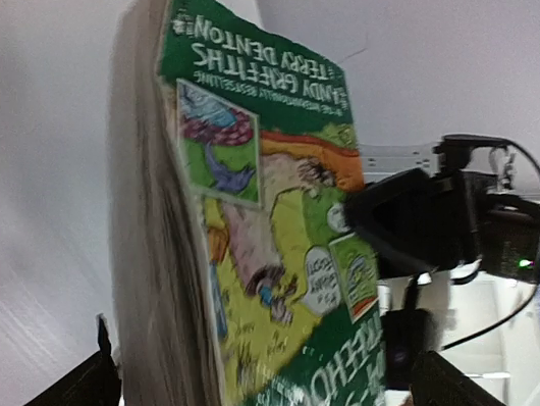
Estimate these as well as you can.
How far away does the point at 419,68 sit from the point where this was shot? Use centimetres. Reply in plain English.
Roughly 71.8 cm.
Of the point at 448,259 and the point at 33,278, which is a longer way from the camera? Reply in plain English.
The point at 33,278, it's more distant.
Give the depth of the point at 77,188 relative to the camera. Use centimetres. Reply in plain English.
About 29.7 cm.
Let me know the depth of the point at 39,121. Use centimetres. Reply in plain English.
About 25.3 cm from the camera.
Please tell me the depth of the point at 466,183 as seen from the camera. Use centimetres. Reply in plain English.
20.2 cm.
